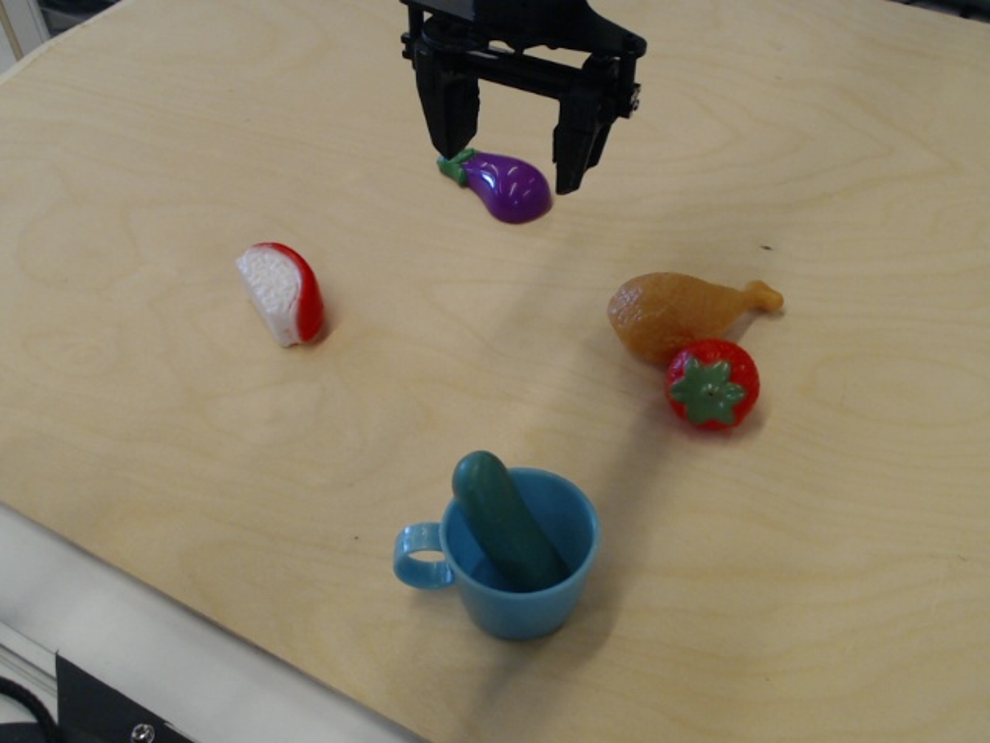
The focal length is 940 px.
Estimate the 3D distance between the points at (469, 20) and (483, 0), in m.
0.013
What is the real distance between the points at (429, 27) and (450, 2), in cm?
1.4
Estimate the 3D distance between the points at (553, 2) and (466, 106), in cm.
6.9
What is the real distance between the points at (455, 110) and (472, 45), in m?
0.029
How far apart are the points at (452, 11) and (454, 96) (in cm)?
3.8
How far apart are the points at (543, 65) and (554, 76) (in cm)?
0.9
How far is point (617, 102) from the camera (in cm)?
35.9
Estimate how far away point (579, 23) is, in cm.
35.6
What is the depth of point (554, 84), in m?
0.366
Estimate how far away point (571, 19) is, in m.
0.358
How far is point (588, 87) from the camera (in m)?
0.353
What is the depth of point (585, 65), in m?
0.356
